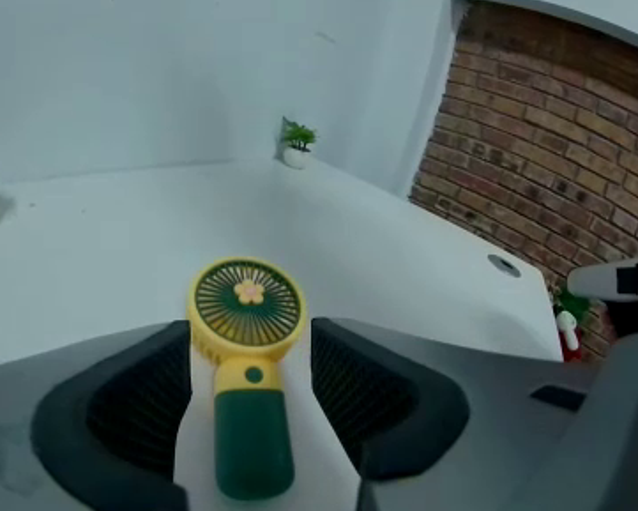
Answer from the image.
the spot at pixel (184, 396) observed depth: 0.09 m
range to the fan at pixel (246, 350): 0.14 m
the spot at pixel (430, 112) distance to camera: 0.86 m
viewer distance to the spot at pixel (481, 59): 0.74 m
